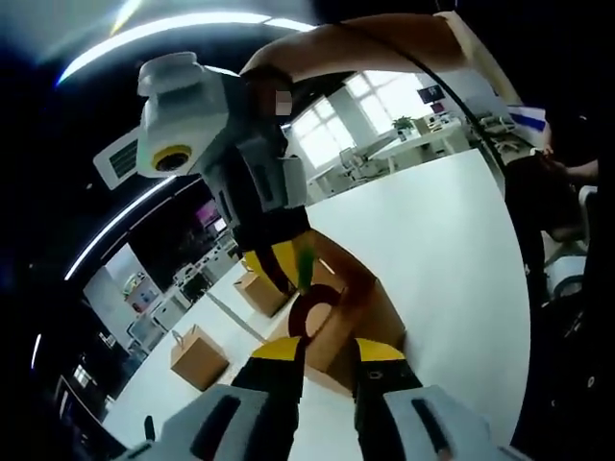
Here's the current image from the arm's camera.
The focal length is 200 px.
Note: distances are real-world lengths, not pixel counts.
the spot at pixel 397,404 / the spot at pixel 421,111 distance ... 15.4 feet
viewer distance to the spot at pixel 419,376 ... 0.5 feet
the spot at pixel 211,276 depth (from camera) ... 8.5 feet
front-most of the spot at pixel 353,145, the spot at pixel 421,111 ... the spot at pixel 421,111
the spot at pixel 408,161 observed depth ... 8.8 feet
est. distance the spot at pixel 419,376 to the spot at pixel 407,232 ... 0.9 feet
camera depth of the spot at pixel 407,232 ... 1.3 feet
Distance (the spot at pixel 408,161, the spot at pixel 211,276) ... 11.0 feet
